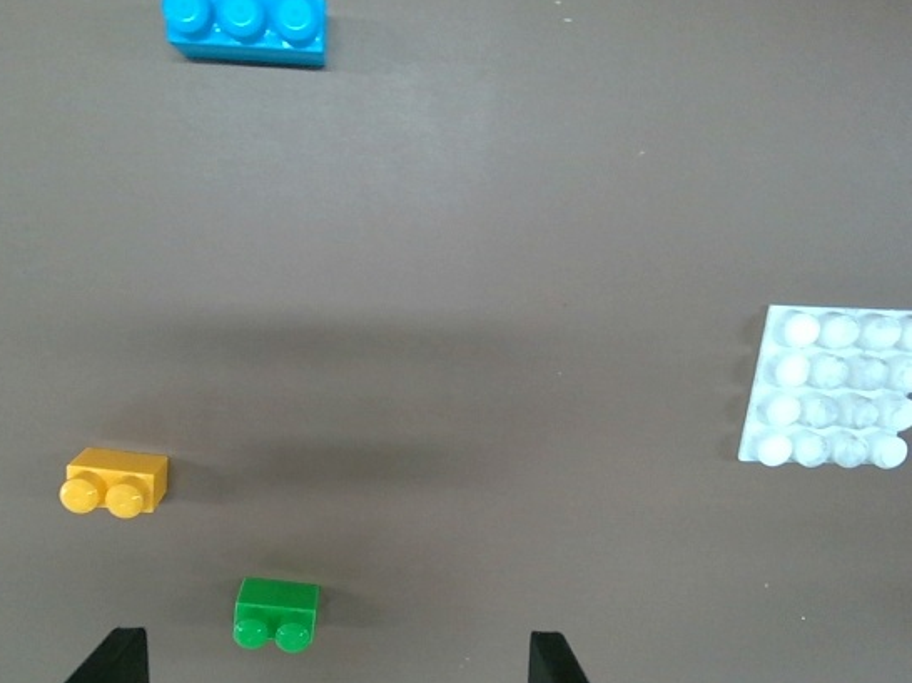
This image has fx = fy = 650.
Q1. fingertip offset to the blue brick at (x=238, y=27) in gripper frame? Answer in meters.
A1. Left: 0.074 metres, up: 0.261 metres, forward: 0.234 metres

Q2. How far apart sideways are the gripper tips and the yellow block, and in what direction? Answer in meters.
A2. Left: 0.178 metres

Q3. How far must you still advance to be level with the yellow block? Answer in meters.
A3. Approximately 0.301 metres

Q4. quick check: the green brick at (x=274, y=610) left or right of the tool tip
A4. Left

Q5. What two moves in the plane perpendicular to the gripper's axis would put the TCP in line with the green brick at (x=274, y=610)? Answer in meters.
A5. Left: 0.074 metres, down: 0.130 metres

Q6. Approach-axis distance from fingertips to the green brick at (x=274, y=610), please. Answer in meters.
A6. Approximately 0.329 metres

